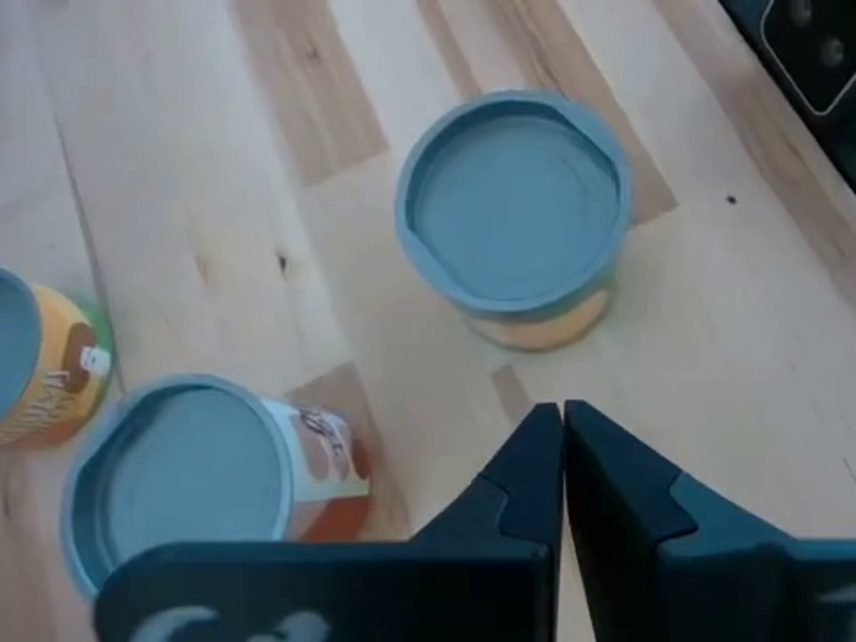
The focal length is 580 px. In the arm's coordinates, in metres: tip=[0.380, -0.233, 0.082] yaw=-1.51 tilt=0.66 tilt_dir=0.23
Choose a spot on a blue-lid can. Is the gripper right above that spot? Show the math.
Blue-lid can: at (514, 197)
Spot straight below the gripper: (571, 460)
Offset right in the picture ≈ -0.012 m
Offset up in the picture ≈ 0.069 m
Picture right, in the arm's axes = (cos(yaw), sin(yaw)) = (cos(-1.51), sin(-1.51)) = (0.061, -0.998)
Picture up, in the arm's axes = (-sin(yaw), cos(yaw)) = (0.998, 0.061)
Move = offset right × picture right + offset up × picture up = -0.012 × (0.061, -0.998) + 0.069 × (0.998, 0.061) = (0.068, 0.016) m
New position = tip + move = (0.380, -0.233) + (0.068, 0.016) = (0.448, -0.217) m
Distance to move = √(0.068² + 0.016²) = 0.070 m
Lined up (within 0.02 m)? 0.070 ≥ 0.02, so no
